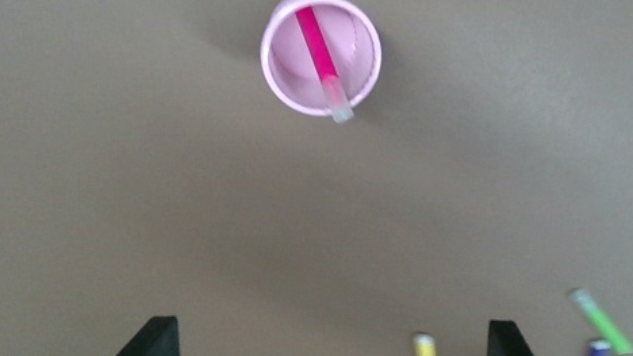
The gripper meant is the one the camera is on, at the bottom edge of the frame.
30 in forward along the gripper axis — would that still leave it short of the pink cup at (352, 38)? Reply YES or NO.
NO
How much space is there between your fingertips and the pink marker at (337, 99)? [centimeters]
Approx. 25.5 cm
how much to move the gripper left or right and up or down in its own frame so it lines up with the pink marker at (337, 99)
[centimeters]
Left by 1.2 cm; up by 8.2 cm
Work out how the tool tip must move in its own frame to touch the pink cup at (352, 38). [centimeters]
Left by 0.3 cm; up by 13.8 cm; forward by 32.7 cm
